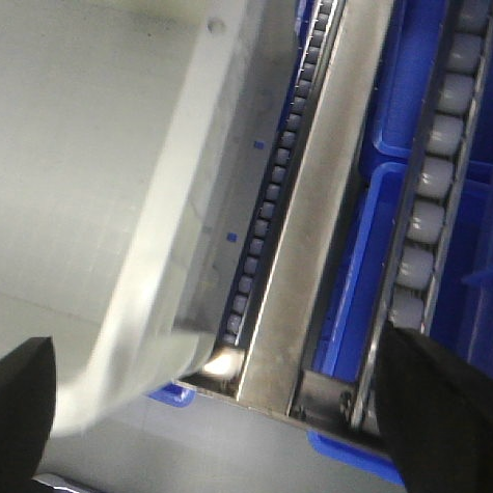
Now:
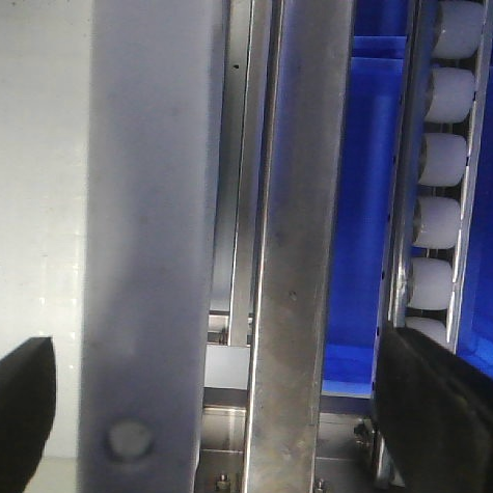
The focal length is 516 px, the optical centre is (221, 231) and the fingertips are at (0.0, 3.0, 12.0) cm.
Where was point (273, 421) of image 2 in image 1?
[273, 329]
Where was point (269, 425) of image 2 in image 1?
[269, 331]
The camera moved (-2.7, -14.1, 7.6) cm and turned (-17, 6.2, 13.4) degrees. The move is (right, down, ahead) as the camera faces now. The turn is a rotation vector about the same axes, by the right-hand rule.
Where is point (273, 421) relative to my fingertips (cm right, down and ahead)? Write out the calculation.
In image 1: (273, 329)
Lens distortion: small
With the camera's turn undone = (273, 329) rotated by (17, -6.2, -13.4) degrees = (220, 168)
Parallax in y = 168 - 421 = -253 px
Pixels from centre = 168 - 231 = -63 px
Depth = (focal length × move down - pixels from centre × move ahead) / parallax = (516 × (-14.1) - (-63) × 7.6) / (-253) = (-7275.6 - (-478.8)) / (-253) = -6796.8 / (-253) = 26.9 cm
Right of the camera = (x - centre x) × depth / focal length = (273 - 221) × 26.9 / 516 = 2.7 cm
Down from the camera = (y - centre y) × depth / focal length = (421 - 231) × 26.9 / 516 = 9.9 cm
From the fingertips = (right, down, depth) - fingertips = (2.7, 9.9, 26.9) - (0.0, 3.0, 12.0) = (2.7, 6.9, 14.9) cm
Between the fingers? no
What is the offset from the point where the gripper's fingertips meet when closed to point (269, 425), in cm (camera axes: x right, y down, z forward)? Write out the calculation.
In image 1: (269, 331)
Lens distortion: small
With the camera's turn undone = (269, 331) rotated by (17, -6.2, -13.4) degrees = (217, 170)
Parallax in y = 170 - 425 = -255 px
Pixels from centre = 170 - 231 = -61 px
Depth = (focal length × move down - pixels from centre × move ahead) / parallax = (516 × (-14.1) - (-61) × 7.6) / (-255) = (-7275.6 - (-463.6)) / (-255) = -6812 / (-255) = 26.7 cm
Right of the camera = (x - centre x) × depth / focal length = (269 - 221) × 26.7 / 516 = 2.5 cm
Down from the camera = (y - centre y) × depth / focal length = (425 - 231) × 26.7 / 516 = 10.0 cm
From the fingertips = (right, down, depth) - fingertips = (2.5, 10.0, 26.7) - (0.0, 3.0, 12.0) = (2.5, 7.0, 14.7) cm
Between the fingers? no
